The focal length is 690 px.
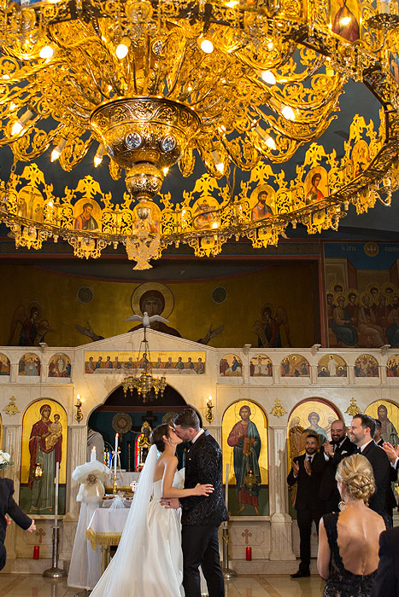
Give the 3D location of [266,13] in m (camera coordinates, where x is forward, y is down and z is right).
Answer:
(3.47, -1.45, 0.34)

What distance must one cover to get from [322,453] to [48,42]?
338 inches

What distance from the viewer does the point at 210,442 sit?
6.67m

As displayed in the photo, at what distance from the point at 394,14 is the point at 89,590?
842 cm

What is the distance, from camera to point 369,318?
15997 mm

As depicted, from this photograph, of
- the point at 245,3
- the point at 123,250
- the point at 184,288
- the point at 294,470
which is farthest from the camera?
the point at 184,288

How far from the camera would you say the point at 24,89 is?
189 inches

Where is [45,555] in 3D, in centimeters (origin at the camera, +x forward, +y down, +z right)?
(1220, 458, -274)

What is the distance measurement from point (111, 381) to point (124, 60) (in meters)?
9.47

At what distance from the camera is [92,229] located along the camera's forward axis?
6000 mm

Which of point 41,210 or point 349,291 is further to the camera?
point 349,291

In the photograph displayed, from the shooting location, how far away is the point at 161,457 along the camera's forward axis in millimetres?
6318

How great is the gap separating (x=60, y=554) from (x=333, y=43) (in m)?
10.7

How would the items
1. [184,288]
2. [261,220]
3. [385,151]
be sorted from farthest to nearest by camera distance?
1. [184,288]
2. [261,220]
3. [385,151]

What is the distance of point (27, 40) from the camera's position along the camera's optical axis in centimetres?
377

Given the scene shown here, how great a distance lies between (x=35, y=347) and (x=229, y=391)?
3.92 m

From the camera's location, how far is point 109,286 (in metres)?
17.6

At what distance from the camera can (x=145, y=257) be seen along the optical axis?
5.38 metres

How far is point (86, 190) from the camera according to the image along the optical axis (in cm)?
612

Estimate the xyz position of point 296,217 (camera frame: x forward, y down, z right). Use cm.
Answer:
(558, -65, 78)

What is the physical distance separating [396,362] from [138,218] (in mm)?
9953

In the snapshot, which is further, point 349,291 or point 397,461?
point 349,291

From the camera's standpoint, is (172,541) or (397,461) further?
(397,461)
